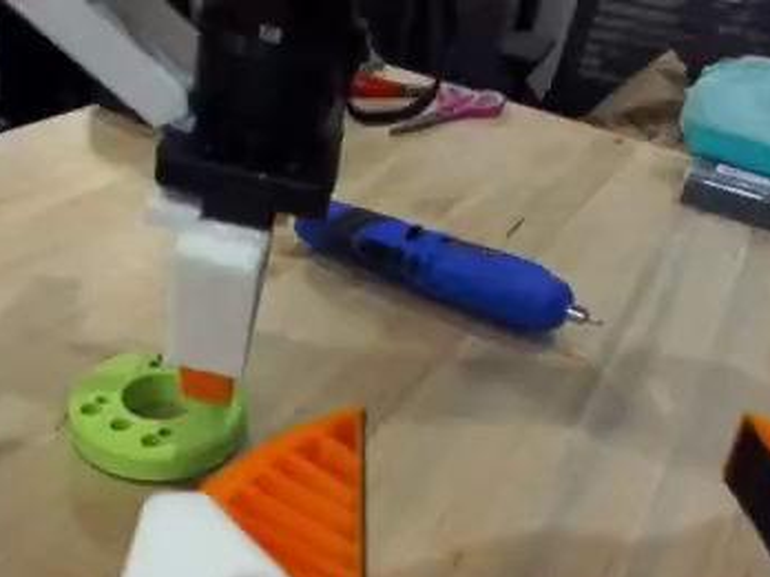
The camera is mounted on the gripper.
Based on the photo, the length of the blue screwdriver is estimated at 22.8 centimetres.
